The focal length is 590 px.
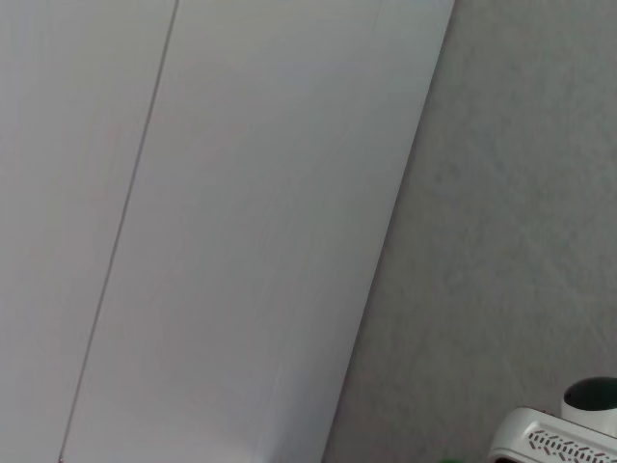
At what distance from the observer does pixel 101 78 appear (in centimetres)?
37.8

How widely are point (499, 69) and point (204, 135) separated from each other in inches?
30.76

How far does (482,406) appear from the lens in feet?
3.616

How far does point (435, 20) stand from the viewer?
105.8cm

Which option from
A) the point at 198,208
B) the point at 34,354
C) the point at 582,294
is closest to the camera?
the point at 34,354

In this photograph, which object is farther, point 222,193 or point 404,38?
point 404,38

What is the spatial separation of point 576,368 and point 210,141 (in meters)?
0.817

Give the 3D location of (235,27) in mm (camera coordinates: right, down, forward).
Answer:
(-56, -174, 498)

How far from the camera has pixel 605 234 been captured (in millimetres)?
1005

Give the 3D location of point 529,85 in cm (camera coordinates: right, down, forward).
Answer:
(41.2, -27.0, 107.4)

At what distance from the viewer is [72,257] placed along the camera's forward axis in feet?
1.312

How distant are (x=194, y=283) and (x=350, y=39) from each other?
1.235 feet

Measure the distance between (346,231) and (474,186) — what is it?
0.317m

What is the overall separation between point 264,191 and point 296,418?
50.0 cm

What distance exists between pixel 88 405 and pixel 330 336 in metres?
0.616

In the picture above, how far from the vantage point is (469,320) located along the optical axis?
3.661 ft

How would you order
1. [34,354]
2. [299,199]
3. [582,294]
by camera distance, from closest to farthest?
1. [34,354]
2. [299,199]
3. [582,294]

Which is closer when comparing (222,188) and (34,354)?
(34,354)

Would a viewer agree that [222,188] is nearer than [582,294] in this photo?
Yes

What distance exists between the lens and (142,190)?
44.6 centimetres

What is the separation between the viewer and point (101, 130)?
390 mm

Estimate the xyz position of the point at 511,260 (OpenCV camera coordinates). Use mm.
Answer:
(383, 49, 1080)

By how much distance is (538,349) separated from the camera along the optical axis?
3.463 feet
